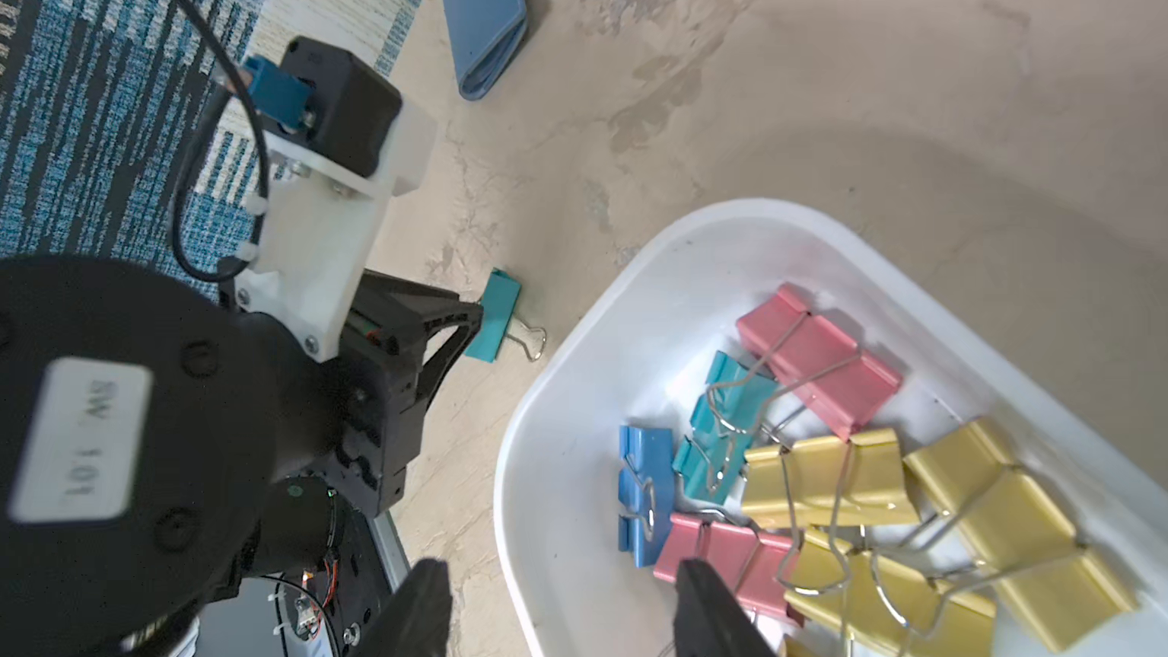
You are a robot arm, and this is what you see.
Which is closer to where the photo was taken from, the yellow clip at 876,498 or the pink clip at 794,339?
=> The yellow clip is closer.
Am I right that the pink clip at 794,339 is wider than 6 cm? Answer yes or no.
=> no
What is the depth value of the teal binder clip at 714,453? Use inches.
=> Depth: 7.6 in.
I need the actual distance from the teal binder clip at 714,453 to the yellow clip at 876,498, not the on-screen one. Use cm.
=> roughly 5.3 cm
